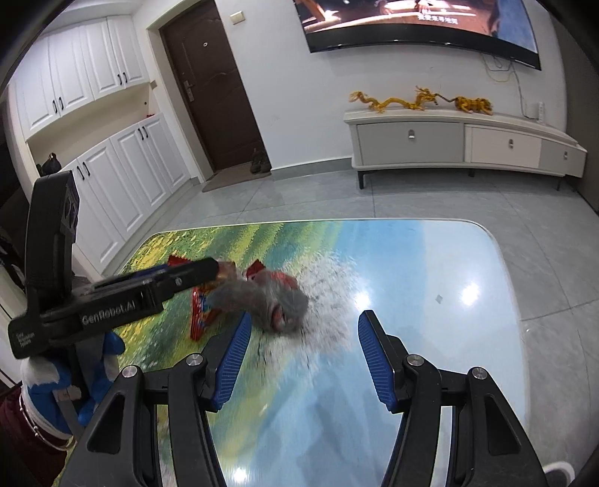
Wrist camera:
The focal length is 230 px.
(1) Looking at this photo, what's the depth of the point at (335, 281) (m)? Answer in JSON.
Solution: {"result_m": 0.20}
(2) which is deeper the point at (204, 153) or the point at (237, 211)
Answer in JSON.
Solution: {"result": "point at (204, 153)"}
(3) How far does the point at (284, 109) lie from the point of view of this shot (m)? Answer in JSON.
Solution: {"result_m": 1.25}
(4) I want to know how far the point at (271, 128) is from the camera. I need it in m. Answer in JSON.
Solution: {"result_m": 1.36}
